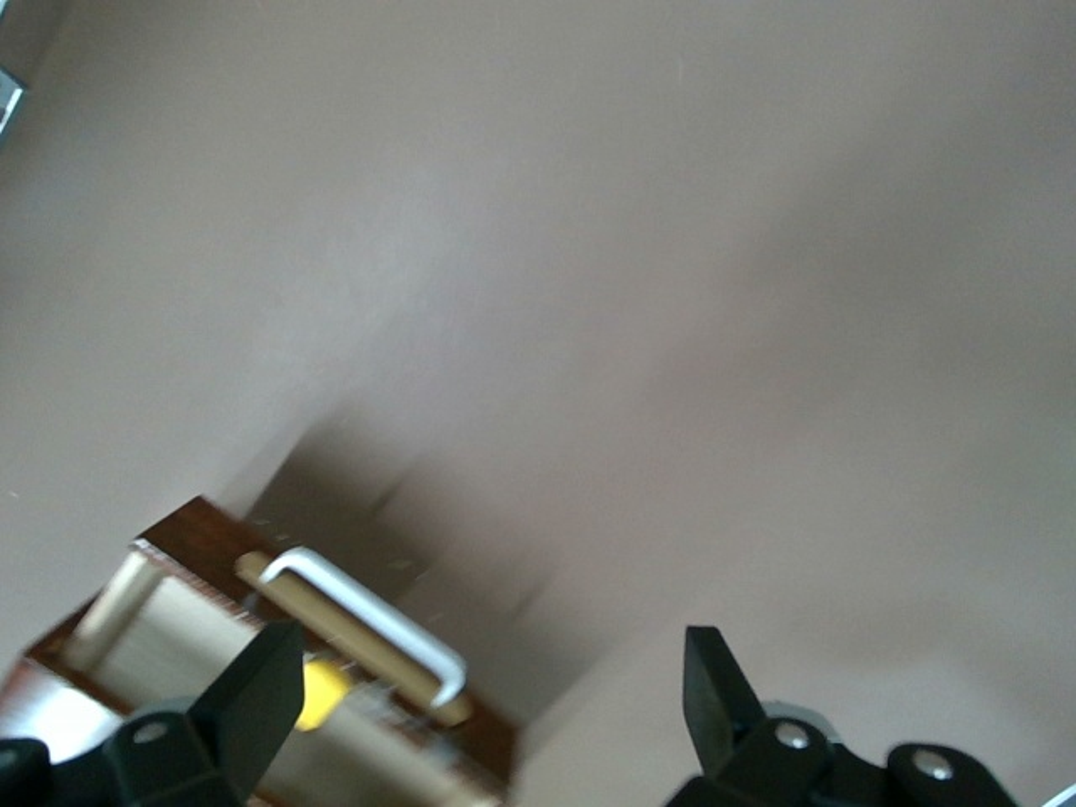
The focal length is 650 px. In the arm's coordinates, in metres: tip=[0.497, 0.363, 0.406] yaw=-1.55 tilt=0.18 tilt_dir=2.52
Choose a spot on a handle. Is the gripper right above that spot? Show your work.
Handle: pixel (300, 562)
Going straight down, the gripper lands at: (575, 353)
Error right in the picture ≈ -0.189 m
Error up in the picture ≈ -0.124 m
Picture right, in the arm's axes = (cos(yaw), sin(yaw)) = (cos(-1.55), sin(-1.55)) = (0.021, -1.000)
Picture up, in the arm's axes = (-sin(yaw), cos(yaw)) = (1.000, 0.021)
Move = error right × picture right + error up × picture up = -0.189 × (0.021, -1.000) + (-0.124) × (1.000, 0.021) = (-0.128, 0.186) m
Goal = tip + move = (0.497, 0.363) + (-0.128, 0.186) = (0.369, 0.549) m
Distance to move = √((-0.128)² + 0.186²) = 0.226 m
Lined up (within 0.02 m)? 0.226 ≥ 0.02, so no
